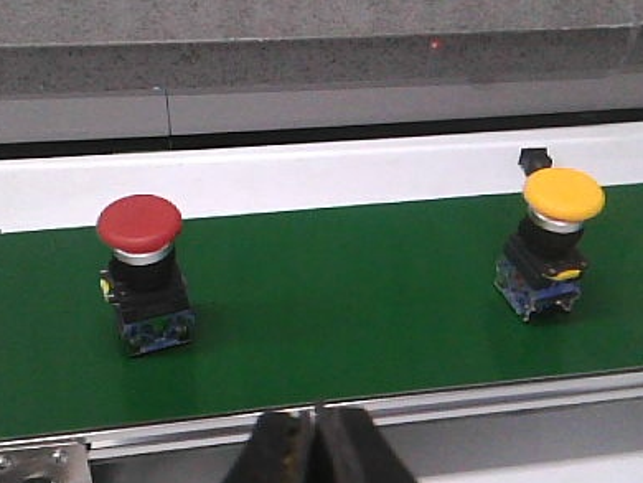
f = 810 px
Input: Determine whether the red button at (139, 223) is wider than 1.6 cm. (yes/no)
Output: yes
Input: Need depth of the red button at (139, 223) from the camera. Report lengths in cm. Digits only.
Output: 36.3
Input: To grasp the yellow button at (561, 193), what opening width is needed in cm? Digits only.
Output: 3.6
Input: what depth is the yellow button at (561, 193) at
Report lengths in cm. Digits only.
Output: 38.7
